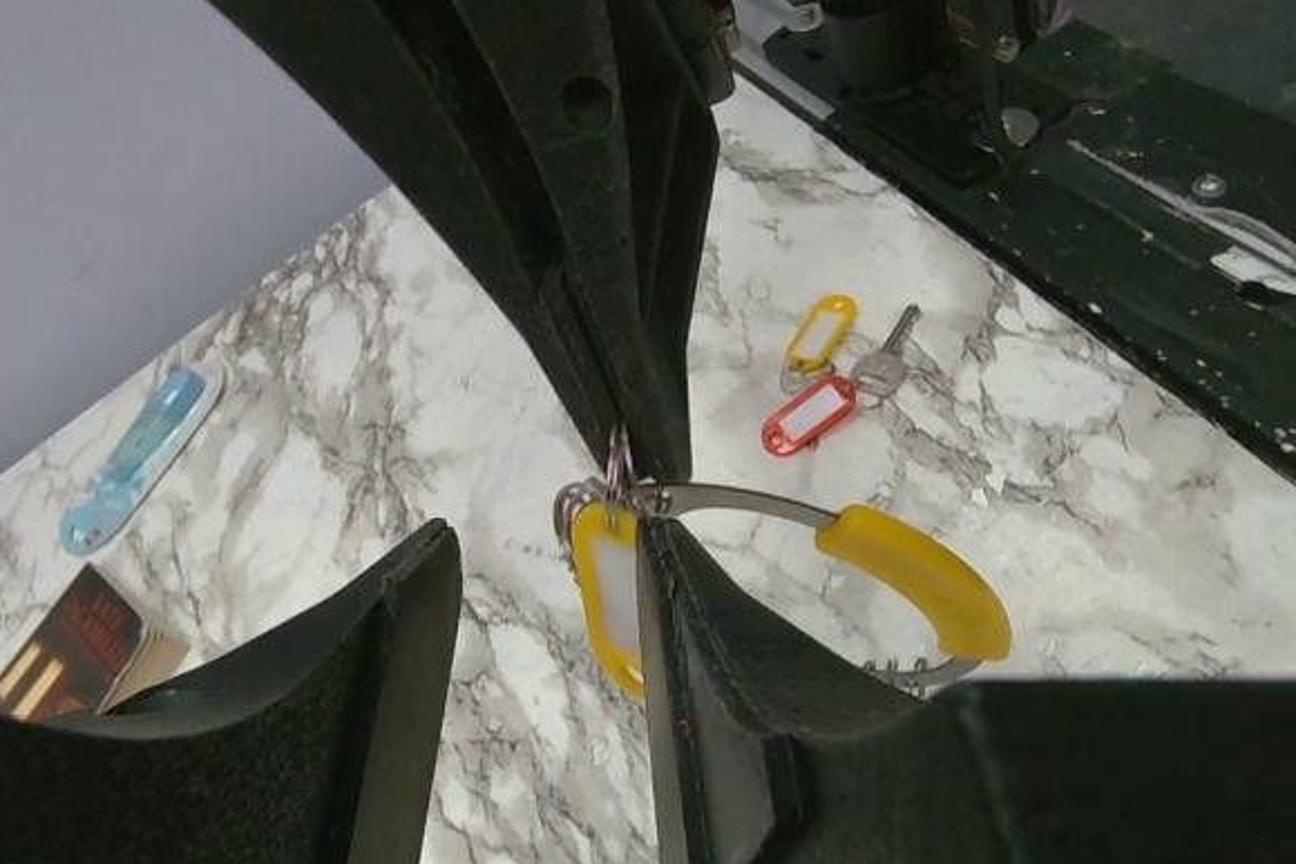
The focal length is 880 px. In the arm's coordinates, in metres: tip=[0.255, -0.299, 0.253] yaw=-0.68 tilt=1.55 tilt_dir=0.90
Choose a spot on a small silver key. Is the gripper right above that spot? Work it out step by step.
Small silver key: at (881, 373)
Where the gripper would land: (856, 840)
Offset right in the picture: about 0.052 m
Offset up in the picture: about 0.194 m
Picture right, in the arm's axes = (cos(yaw), sin(yaw)) = (cos(-0.68), sin(-0.68)) = (0.778, -0.629)
Picture up, in the arm's axes = (-sin(yaw), cos(yaw)) = (0.629, 0.778)
Move = offset right * picture right + offset up * picture up = 0.052 * (0.778, -0.629) + 0.194 * (0.629, 0.778) = (0.162, 0.118) m
Goal = tip + move = (0.255, -0.299) + (0.162, 0.118) = (0.417, -0.181) m
Distance to move = sqrt(0.162^2 + 0.118^2) = 0.200 m
Lined up (within 0.02 m)? 0.200 >= 0.02, so no
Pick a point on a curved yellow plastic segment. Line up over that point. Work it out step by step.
Curved yellow plastic segment: at (865, 536)
Where the gripper would land: (856, 840)
Offset right in the picture: about 0.046 m
Offset up in the picture: about 0.015 m
Picture right, in the arm's axes = (cos(yaw), sin(yaw)) = (cos(-0.68), sin(-0.68)) = (0.778, -0.629)
Picture up, in the arm's axes = (-sin(yaw), cos(yaw)) = (0.629, 0.778)
Move = offset right * picture right + offset up * picture up = 0.046 * (0.778, -0.629) + 0.015 * (0.629, 0.778) = (0.045, -0.017) m
Goal = tip + move = (0.255, -0.299) + (0.045, -0.017) = (0.300, -0.316) m
Distance to move = sqrt(0.045^2 + (-0.017)^2) = 0.048 m
Lined up already (within 0.02 m)? 0.048 >= 0.02, so no
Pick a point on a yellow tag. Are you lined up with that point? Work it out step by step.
Yellow tag: at (604, 543)
Where the gripper would land: (856, 840)
Offset right in the picture: about 0.001 m
Offset up in the picture: about 0.010 m
Picture right, in the arm's axes = (cos(yaw), sin(yaw)) = (cos(-0.68), sin(-0.68)) = (0.778, -0.629)
Picture up, in the arm's axes = (-sin(yaw), cos(yaw)) = (0.629, 0.778)
Move = offset right * picture right + offset up * picture up = 0.001 * (0.778, -0.629) + 0.010 * (0.629, 0.778) = (0.007, 0.007) m
Goal = tip + move = (0.255, -0.299) + (0.007, 0.007) = (0.262, -0.292) m
Distance to move = sqrt(0.007^2 + 0.007^2) = 0.010 m
Lined up (within 0.02 m)? 0.010 < 0.02, so yes
